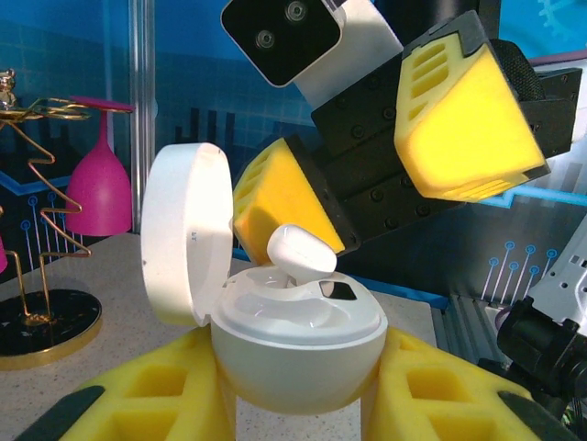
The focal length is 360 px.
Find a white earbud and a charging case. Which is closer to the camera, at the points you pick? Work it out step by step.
White earbud: at (303, 256), depth ≈ 9.1 cm
Charging case: at (298, 349), depth ≈ 6.2 cm
Depths: 6.2 < 9.1
Closer: charging case
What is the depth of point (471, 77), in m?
0.085
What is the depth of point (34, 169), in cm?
42.0
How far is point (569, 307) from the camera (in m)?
0.367
